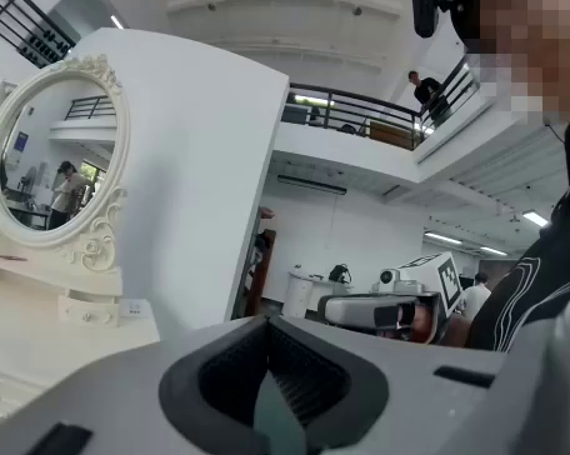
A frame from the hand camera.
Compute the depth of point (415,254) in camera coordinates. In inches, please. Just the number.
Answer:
136.9
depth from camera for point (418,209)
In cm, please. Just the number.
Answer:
360.2
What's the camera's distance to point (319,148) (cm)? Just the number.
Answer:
251.8
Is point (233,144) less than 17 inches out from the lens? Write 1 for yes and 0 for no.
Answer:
0
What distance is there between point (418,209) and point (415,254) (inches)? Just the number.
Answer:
36.7
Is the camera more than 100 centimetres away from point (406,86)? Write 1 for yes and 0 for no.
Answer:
1
